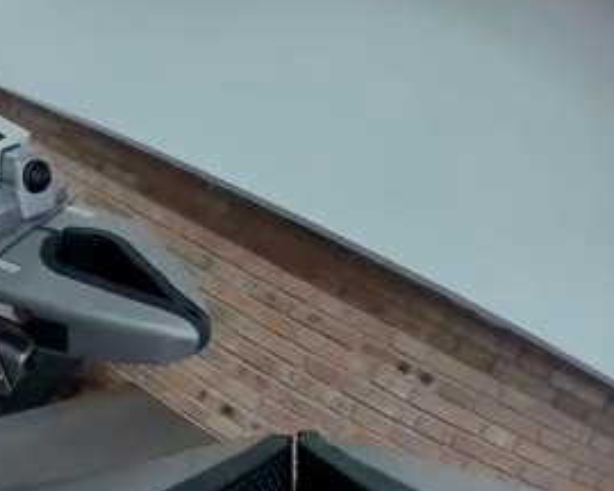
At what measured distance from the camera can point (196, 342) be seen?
0.146 meters

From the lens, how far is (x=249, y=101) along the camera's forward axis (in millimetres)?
953

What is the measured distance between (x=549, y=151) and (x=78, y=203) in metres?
1.521

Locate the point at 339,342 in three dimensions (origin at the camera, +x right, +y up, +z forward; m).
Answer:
(0.091, -0.264, 0.917)

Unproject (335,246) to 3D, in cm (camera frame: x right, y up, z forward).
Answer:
(8.1, -0.3, 97.4)

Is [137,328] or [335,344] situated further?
[335,344]

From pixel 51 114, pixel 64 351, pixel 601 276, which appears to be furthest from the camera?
pixel 51 114

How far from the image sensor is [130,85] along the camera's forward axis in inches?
40.31

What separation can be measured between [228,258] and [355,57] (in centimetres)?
70.3

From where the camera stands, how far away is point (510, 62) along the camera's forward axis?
2.957 feet

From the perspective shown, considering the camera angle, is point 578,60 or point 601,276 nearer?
point 601,276

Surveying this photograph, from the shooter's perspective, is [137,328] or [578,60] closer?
[137,328]

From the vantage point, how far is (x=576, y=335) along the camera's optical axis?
2.399ft

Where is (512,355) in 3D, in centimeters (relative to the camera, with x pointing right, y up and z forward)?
(57.8, -30.2, 85.8)

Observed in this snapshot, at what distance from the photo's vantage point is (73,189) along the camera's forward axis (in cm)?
111.8

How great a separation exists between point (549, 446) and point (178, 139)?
4.606ft

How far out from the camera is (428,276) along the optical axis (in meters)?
0.802

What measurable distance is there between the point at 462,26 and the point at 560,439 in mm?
1279

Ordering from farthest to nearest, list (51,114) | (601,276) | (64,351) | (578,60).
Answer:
1. (51,114)
2. (578,60)
3. (601,276)
4. (64,351)

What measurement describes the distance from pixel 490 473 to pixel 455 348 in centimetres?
38.2

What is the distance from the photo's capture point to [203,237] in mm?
1022

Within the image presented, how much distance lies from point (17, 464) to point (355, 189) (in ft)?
2.999

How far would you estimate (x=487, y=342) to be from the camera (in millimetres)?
874
